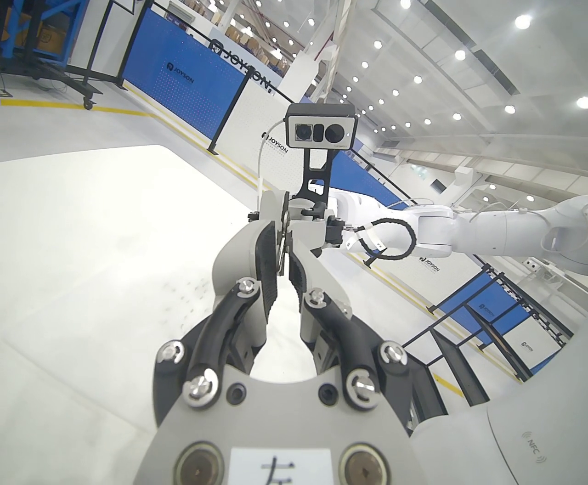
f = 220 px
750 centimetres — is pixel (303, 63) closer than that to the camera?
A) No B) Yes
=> B) Yes
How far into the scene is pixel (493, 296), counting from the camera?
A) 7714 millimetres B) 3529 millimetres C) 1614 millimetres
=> B) 3529 millimetres
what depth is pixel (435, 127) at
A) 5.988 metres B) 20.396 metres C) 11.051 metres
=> A) 5.988 metres
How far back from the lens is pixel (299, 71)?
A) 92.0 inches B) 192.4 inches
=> B) 192.4 inches
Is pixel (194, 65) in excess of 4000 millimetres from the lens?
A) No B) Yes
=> A) No
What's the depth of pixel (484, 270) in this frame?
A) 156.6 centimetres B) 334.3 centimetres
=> B) 334.3 centimetres
